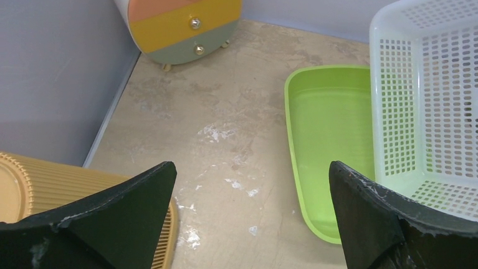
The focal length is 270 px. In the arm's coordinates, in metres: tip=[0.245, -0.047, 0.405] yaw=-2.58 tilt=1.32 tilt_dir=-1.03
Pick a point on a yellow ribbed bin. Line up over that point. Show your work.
Yellow ribbed bin: at (42, 185)
Going straight down, the gripper lands at: (236, 232)
Gap right in the image ≈ -0.167 m
Gap up in the image ≈ 0.006 m
Image right, in the arm's axes = (cos(yaw), sin(yaw)) = (cos(-2.58), sin(-2.58)) = (-0.846, -0.533)
Image up, in the arm's axes = (-sin(yaw), cos(yaw)) = (0.533, -0.846)
Move = gap right * image right + gap up * image up = -0.167 * (-0.846, -0.533) + 0.006 * (0.533, -0.846) = (0.144, 0.084) m
New position = tip + move = (0.245, -0.047) + (0.144, 0.084) = (0.389, 0.037) m
Length of the move = sqrt(0.144^2 + 0.084^2) = 0.167 m
Lined up before the move (within 0.02 m)? 0.167 >= 0.02, so no
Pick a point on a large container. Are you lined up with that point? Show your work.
Large container: at (449, 34)
Going straight down, the gripper lands at: (236, 232)
Gap right in the image ≈ 0.311 m
Gap up in the image ≈ 0.270 m
Image right, in the arm's axes = (cos(yaw), sin(yaw)) = (cos(-2.58), sin(-2.58)) = (-0.846, -0.533)
Image up, in the arm's axes = (-sin(yaw), cos(yaw)) = (0.533, -0.846)
Move = gap right * image right + gap up * image up = 0.311 * (-0.846, -0.533) + 0.270 * (0.533, -0.846) = (-0.119, -0.394) m
New position = tip + move = (0.245, -0.047) + (-0.119, -0.394) = (0.126, -0.441) m
Length of the move = sqrt((-0.119)^2 + (-0.394)^2) = 0.412 m
Lined up (within 0.02 m)? 0.412 >= 0.02, so no
